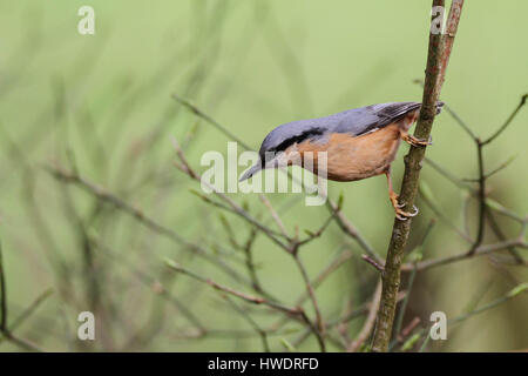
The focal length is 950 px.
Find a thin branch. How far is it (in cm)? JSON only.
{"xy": [141, 219], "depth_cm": 77.4}
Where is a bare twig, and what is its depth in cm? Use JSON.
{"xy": [367, 321], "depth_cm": 71.5}
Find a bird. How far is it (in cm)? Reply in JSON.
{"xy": [345, 143], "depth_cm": 58.6}
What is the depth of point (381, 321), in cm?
57.0
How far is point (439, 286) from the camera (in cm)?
93.9
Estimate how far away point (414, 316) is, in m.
0.907
